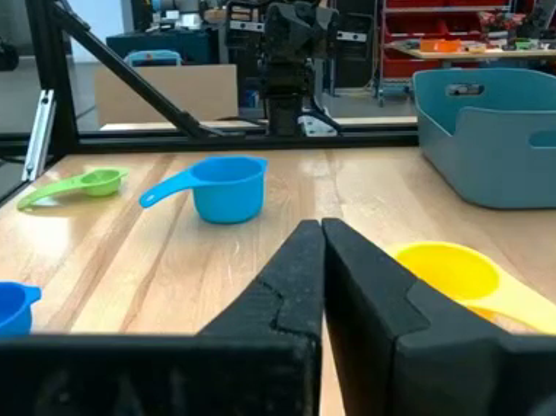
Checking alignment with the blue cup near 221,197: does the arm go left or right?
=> The lateral correction needed for the blue cup near 221,197 is to the left.
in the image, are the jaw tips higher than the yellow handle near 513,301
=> Yes.
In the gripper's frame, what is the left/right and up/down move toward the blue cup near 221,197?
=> The alignment correction needed for the blue cup near 221,197 in the gripper frame is 6 centimeters to the left and 16 centimeters down.
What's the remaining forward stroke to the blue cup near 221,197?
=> The remaining forward travel before the fingers are even with the blue cup near 221,197 is 36 centimeters.
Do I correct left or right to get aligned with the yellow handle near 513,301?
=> In this image, the yellow handle near 513,301 sits on the gripper's right.
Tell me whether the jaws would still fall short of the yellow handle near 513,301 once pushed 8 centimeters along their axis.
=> Yes.
